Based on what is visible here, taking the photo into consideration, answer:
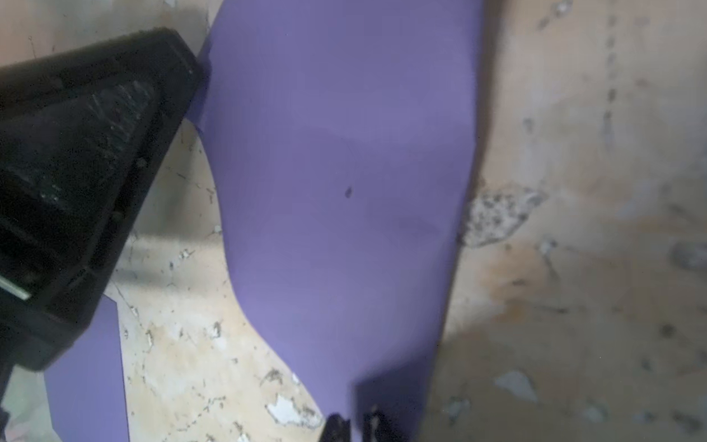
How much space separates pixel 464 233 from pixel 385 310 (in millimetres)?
26

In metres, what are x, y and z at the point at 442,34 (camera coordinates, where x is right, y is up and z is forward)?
(0.017, 0.034, 0.073)

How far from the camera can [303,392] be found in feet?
0.367

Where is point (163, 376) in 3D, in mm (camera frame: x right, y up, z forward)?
(-84, -64, 164)

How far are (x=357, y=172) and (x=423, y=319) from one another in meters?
0.035

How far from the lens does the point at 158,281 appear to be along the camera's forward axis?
15.4cm

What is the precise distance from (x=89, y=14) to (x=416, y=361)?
7.21 inches

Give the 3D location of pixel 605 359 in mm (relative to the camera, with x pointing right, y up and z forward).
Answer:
(43, -22, 66)

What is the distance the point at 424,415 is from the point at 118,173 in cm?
9.7

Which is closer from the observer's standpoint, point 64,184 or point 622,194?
point 622,194

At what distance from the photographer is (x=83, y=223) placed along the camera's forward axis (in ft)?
0.310

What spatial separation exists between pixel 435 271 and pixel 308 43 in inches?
2.31

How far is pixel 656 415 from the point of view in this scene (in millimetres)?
63

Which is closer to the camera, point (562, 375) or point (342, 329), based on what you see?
point (562, 375)

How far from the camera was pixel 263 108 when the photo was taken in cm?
10.3

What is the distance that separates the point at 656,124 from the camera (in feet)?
0.189

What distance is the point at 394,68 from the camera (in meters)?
0.079

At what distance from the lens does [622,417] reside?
0.066 m

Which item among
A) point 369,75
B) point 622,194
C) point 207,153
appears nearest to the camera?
point 622,194

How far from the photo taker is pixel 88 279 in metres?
0.096

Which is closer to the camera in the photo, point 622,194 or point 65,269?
point 622,194

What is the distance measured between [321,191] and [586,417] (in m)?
0.070

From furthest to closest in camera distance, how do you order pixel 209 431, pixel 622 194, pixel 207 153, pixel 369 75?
pixel 209 431 > pixel 207 153 > pixel 369 75 > pixel 622 194
